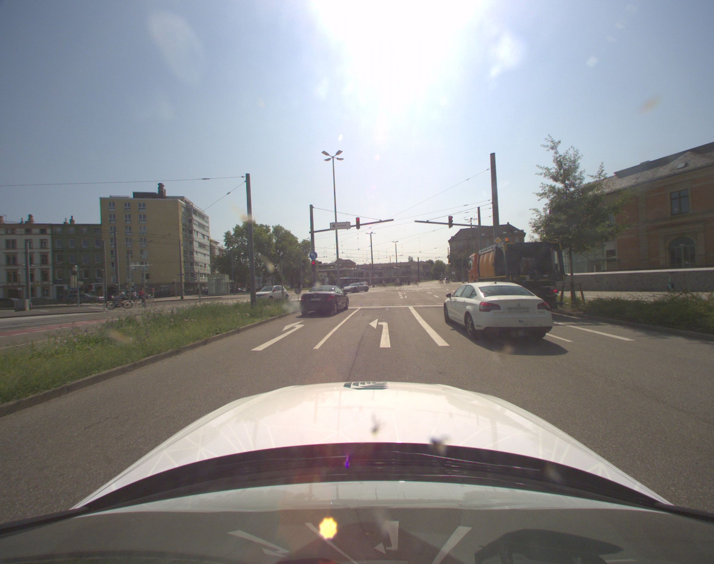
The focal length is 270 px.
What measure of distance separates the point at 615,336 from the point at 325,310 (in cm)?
990

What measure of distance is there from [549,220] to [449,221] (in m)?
7.63

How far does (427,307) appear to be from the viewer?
1554cm

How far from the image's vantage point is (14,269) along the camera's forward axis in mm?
56378

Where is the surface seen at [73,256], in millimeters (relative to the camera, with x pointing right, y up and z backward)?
(-68045, 5529, -63071)

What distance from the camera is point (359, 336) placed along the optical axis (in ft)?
24.6

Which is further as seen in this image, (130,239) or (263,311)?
(130,239)

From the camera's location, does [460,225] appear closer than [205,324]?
No

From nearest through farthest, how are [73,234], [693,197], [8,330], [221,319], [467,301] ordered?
[467,301], [221,319], [8,330], [693,197], [73,234]

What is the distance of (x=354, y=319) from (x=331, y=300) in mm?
1974

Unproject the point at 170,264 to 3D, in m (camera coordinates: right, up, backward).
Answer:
(-44.83, 3.61, -62.54)

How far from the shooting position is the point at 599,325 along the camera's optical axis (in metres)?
8.32

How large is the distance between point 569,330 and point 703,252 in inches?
1305

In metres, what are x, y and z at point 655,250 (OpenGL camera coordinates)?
(32.02, 3.19, -29.18)

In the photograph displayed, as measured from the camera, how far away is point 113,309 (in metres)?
25.4

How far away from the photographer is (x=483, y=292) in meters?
7.02

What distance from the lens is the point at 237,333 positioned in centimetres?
820

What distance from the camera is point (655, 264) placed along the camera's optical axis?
29182 millimetres

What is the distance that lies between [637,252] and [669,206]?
210 inches

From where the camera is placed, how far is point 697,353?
5080 mm

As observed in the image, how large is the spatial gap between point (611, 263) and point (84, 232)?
96.9 meters

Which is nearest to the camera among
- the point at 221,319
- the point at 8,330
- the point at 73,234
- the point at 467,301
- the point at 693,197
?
the point at 467,301

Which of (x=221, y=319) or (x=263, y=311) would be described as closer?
(x=221, y=319)
